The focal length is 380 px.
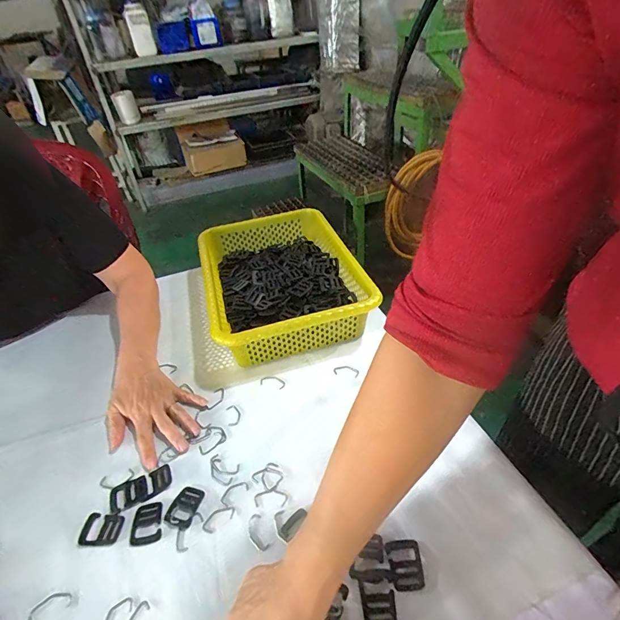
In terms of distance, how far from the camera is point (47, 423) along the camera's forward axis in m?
0.534

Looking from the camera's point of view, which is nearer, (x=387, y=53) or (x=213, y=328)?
(x=213, y=328)

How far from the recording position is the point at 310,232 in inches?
32.35

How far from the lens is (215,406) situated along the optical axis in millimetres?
541

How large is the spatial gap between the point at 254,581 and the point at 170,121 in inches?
105.25

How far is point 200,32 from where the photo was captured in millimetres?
2126

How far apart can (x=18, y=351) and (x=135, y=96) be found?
92.51 inches

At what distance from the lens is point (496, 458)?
0.441m

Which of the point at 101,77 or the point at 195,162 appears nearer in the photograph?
the point at 101,77

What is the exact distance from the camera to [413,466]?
0.266 metres

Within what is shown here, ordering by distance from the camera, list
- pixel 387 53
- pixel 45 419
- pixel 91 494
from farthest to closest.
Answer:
pixel 387 53
pixel 45 419
pixel 91 494

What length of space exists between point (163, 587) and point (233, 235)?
60.2cm

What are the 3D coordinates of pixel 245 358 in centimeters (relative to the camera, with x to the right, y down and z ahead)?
(-9.7, 7.2, 56.8)

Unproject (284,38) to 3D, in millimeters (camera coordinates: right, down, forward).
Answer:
(-158, -1695, 2386)

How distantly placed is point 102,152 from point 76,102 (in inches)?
16.04

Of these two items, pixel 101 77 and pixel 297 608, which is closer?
pixel 297 608

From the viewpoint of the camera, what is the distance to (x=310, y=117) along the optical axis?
2.509m

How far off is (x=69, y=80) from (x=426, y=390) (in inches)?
86.87

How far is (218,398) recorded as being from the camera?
1.804 ft

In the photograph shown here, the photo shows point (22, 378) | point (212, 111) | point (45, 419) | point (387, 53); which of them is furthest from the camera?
point (212, 111)

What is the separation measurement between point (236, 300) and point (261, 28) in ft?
7.394

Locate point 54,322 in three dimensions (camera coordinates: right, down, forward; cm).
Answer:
(-47.2, 2.2, 70.4)

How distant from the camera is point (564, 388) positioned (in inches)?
16.61
